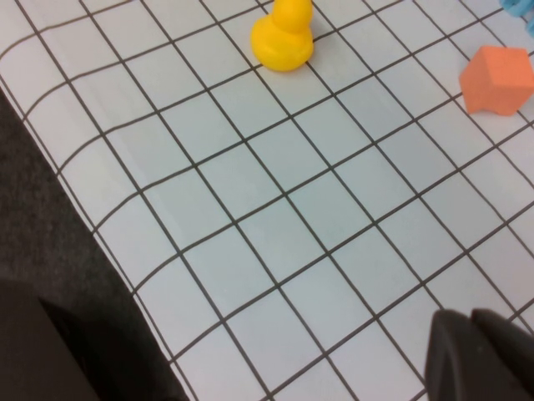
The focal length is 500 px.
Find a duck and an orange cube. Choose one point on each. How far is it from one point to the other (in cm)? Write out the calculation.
Duck: pixel (284, 34), depth ≈ 35.6 cm
Orange cube: pixel (498, 79), depth ≈ 35.3 cm
Gap across the image ≈ 15.2 cm
Depth gap = 35.6 − 35.3 = 0.3 cm
Total distance = √(gap across the image² + depth gap²) = √(15.2² + 0.3²) = 15.2 cm
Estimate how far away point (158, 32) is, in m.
0.37
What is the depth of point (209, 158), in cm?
33.7
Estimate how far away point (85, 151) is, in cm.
32.9
